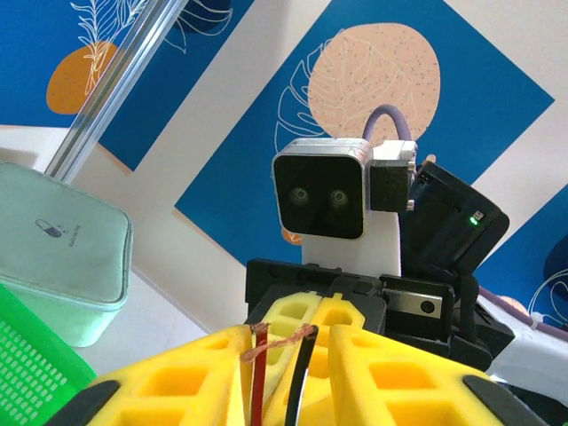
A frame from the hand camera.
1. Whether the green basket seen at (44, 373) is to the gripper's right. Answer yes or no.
No.
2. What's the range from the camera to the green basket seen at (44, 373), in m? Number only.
0.358
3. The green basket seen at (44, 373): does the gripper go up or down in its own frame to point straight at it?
down
